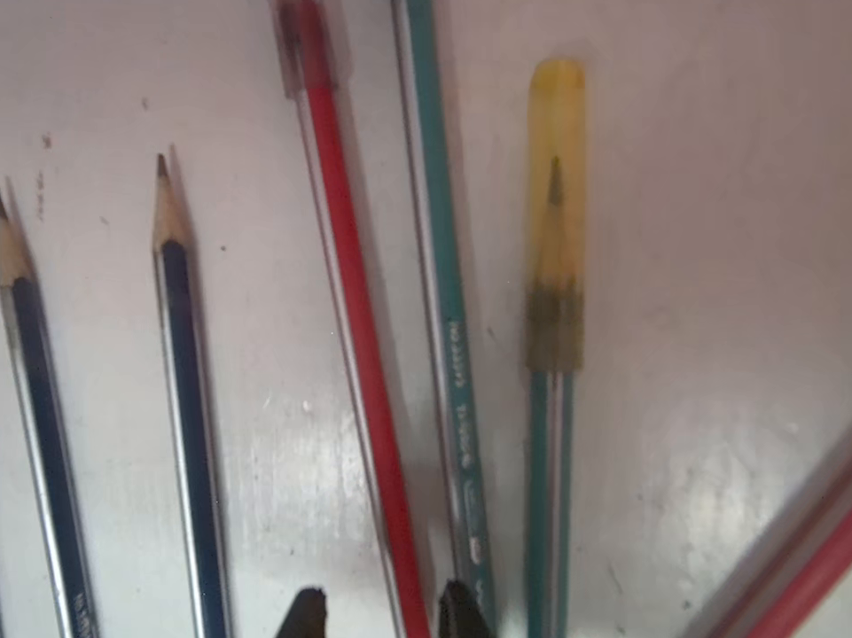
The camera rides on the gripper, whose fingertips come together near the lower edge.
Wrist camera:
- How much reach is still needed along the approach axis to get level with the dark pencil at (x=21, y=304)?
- 55 millimeters forward.
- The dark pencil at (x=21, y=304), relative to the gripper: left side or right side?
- The answer is left.
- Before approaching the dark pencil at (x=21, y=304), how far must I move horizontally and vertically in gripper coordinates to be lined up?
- Move 83 millimeters left and 23 millimeters up.
